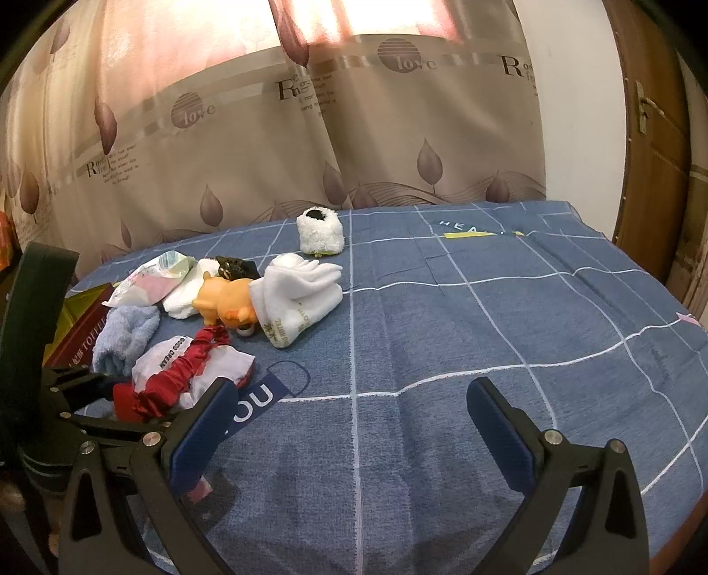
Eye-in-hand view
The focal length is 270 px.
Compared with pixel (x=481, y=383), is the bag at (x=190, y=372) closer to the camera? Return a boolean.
false
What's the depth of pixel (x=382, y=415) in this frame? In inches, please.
6.0 in
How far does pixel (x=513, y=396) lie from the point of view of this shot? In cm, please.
14.4 cm
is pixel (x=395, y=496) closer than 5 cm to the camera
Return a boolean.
false
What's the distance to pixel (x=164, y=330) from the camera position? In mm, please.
250 mm
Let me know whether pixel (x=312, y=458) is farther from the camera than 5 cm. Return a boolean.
true
